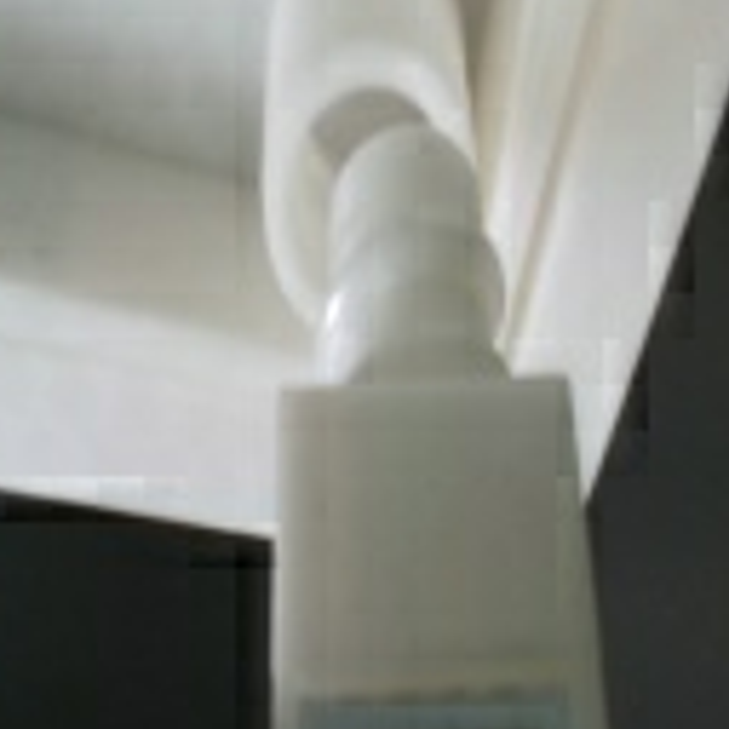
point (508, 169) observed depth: 5.7 inches.
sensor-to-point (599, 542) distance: 8.6 inches.
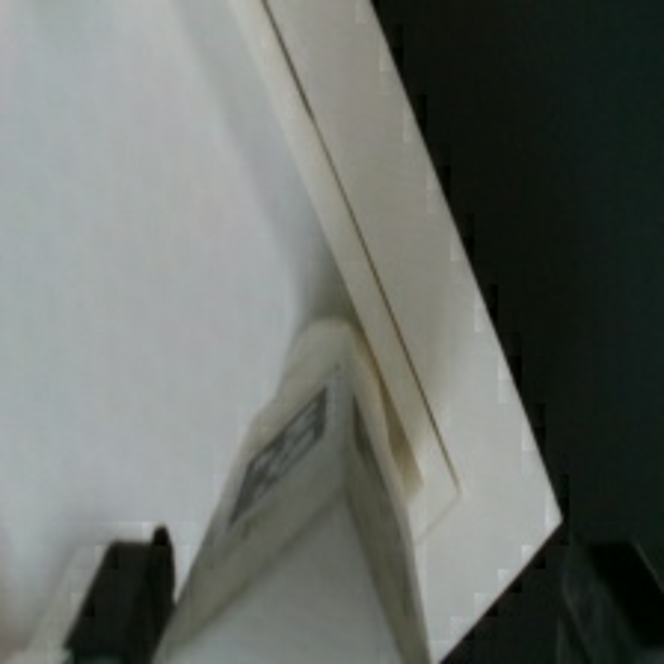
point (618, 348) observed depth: 5.9 inches.
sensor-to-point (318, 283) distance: 5.8 inches.
